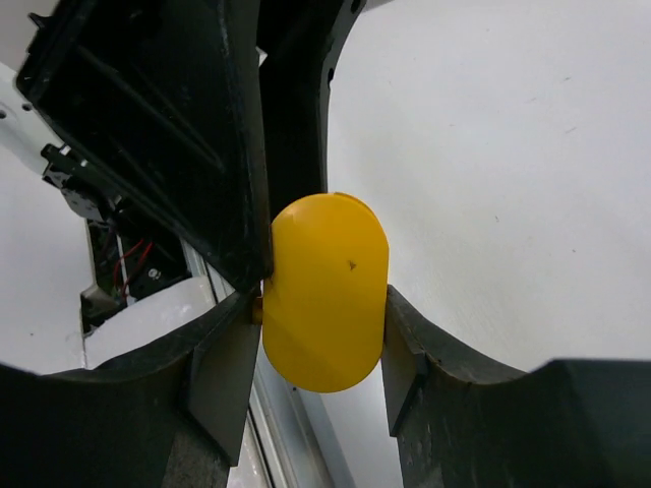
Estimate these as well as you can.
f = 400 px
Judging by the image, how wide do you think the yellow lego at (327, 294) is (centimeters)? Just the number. 3.8
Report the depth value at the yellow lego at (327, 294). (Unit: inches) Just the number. 4.8
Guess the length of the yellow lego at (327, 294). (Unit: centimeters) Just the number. 6.5
